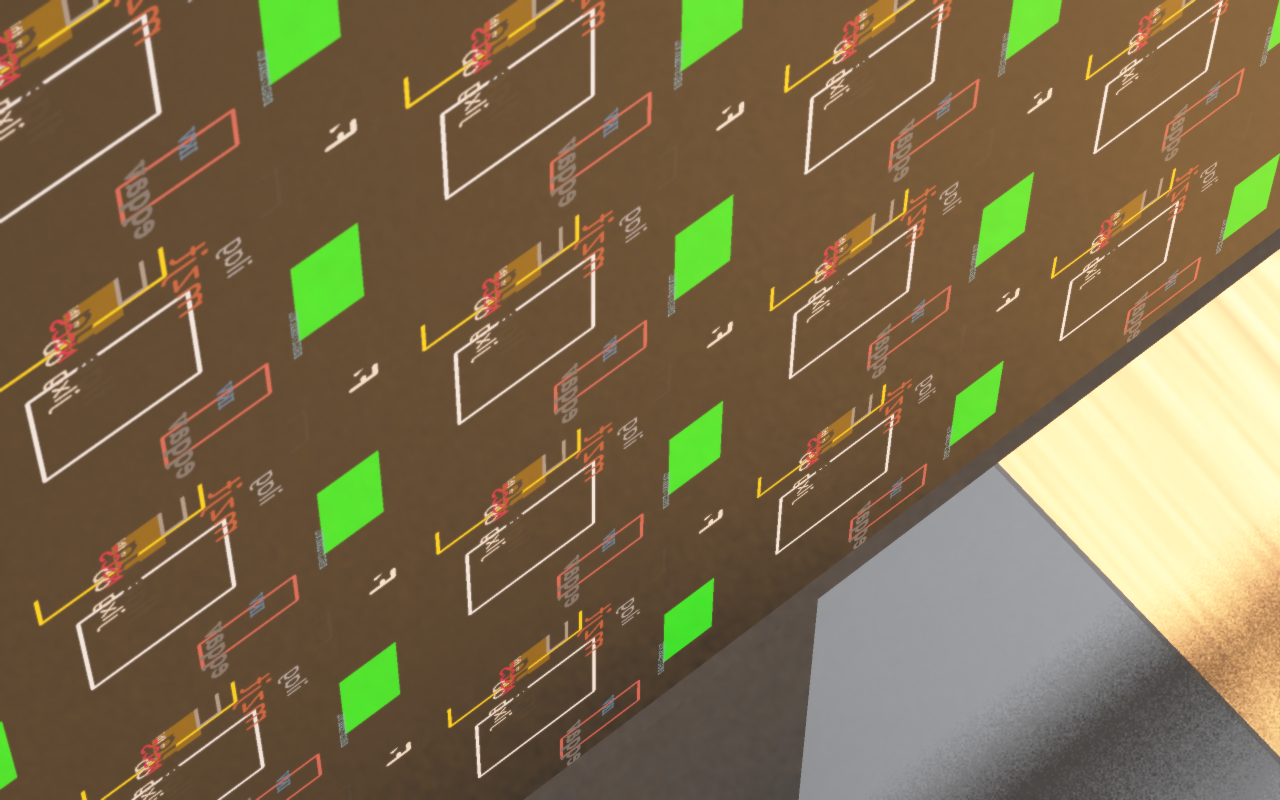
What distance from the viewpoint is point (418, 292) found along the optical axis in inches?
24.10

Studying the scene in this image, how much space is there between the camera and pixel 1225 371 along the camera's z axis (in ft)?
3.258

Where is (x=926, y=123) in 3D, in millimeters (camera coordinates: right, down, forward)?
(41, -39, 687)

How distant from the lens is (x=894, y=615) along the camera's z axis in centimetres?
95.6

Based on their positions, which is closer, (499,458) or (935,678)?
(499,458)

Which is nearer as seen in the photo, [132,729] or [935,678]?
[132,729]

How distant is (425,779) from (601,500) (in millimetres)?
63

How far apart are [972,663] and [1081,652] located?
0.022 m

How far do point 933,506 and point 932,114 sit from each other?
5.72 inches

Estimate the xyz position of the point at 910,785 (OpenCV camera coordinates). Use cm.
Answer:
(5.3, 7.5, 94.0)

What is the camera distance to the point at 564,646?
0.744 meters

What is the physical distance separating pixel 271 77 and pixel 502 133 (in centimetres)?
5.7

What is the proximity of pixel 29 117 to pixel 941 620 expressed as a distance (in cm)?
46.7

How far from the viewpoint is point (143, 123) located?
1.740 ft

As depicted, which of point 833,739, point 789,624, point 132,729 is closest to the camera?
point 132,729

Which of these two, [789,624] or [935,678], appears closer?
[789,624]

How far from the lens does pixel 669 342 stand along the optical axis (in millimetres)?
682

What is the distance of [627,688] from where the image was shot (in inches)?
30.67

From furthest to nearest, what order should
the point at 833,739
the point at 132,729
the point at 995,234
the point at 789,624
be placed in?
the point at 833,739
the point at 789,624
the point at 995,234
the point at 132,729

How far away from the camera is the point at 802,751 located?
2.972ft

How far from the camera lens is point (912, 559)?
37.87 inches

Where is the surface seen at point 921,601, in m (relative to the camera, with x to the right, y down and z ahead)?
(0.056, 0.040, 0.958)

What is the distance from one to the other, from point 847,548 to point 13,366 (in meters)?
0.274
